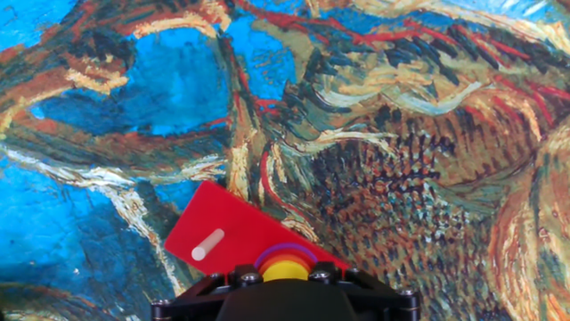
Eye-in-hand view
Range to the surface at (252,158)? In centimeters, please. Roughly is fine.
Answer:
30 centimeters or so.
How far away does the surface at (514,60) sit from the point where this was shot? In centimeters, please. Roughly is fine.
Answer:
Looks like 30 centimeters.
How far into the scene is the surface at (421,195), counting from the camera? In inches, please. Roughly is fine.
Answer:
12 inches.
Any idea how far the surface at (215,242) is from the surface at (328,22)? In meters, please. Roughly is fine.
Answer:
About 0.18 meters, straight-line.
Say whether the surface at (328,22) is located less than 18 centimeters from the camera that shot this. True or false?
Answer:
False.
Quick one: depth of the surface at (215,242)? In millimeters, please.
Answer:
The surface at (215,242) sits about 280 millimeters away.
